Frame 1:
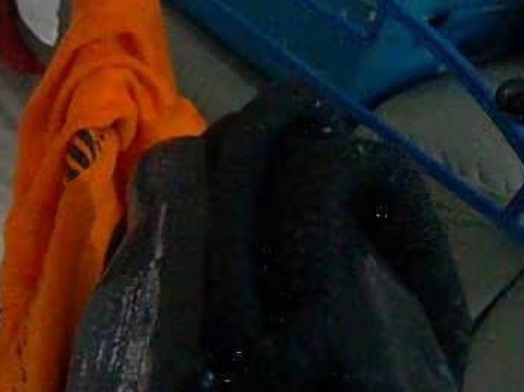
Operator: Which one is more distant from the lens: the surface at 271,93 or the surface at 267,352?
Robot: surface at 271,93
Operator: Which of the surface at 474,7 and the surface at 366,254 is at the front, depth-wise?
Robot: surface at 366,254
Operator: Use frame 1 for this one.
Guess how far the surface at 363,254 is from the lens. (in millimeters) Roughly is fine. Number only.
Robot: 73
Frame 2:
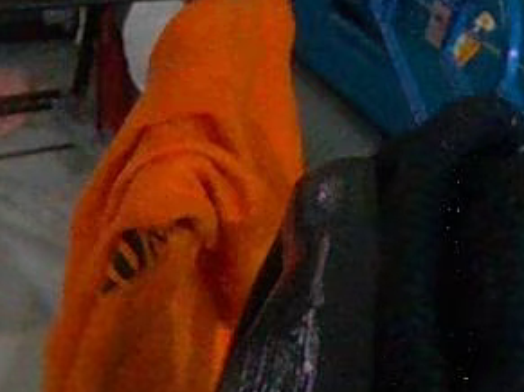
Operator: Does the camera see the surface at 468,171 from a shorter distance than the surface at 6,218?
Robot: yes
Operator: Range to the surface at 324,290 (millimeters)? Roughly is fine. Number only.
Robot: 66
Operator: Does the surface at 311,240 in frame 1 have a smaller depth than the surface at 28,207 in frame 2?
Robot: yes
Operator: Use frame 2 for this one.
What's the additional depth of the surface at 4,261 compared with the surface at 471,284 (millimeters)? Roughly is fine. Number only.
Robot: 1056
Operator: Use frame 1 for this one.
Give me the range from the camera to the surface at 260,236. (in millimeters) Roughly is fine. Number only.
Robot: 68
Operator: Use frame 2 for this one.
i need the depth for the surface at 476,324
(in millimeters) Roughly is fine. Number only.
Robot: 59
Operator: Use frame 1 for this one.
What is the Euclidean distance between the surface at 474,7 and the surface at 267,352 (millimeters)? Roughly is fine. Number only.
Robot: 721
